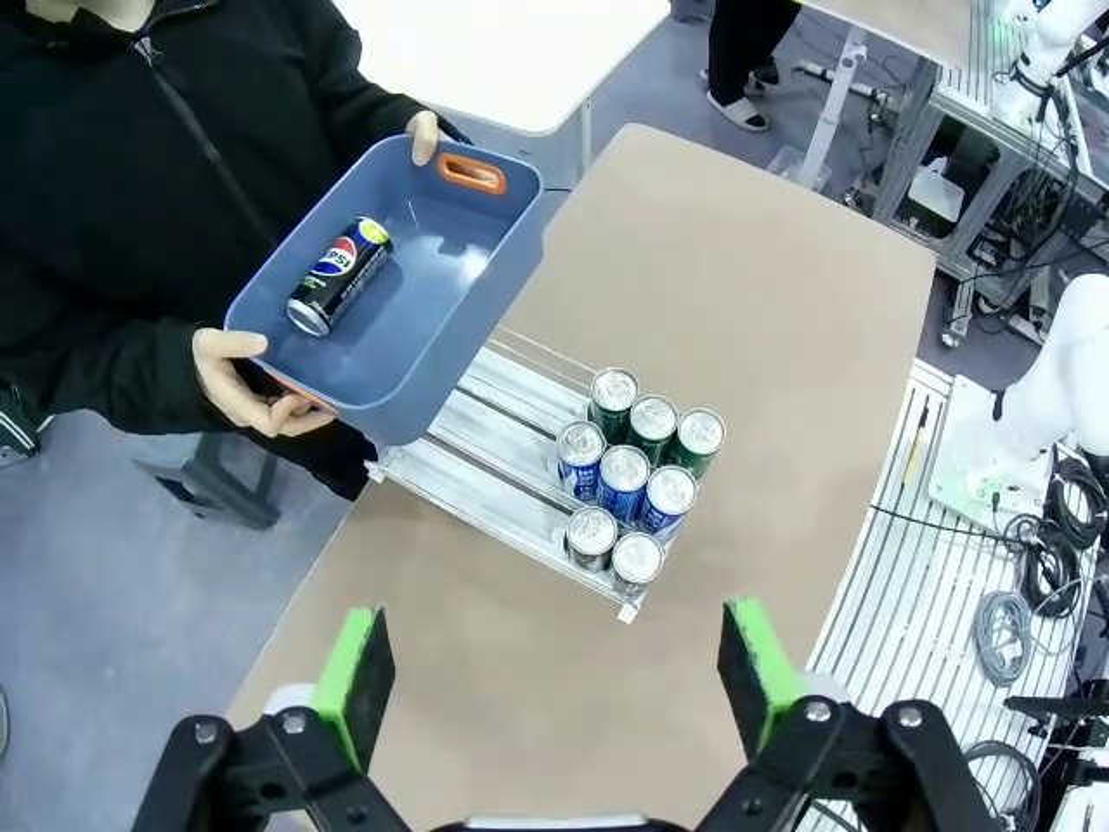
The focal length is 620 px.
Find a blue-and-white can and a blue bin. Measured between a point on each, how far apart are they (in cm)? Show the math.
Blue-and-white can: at (671, 486), depth ~ 62.0 cm
Blue bin: at (409, 304), depth ~ 58.5 cm
Difference in the image plane ~ 31.4 cm
Depth difference = 62.0 - 58.5 = 3.5 cm
Distance = sqrt(difference in the image plane**2 + depth difference**2) = sqrt(31.4**2 + 3.5**2) = 31.6 cm
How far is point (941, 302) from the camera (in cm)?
189.8
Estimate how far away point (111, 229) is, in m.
0.457
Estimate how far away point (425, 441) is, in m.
0.798
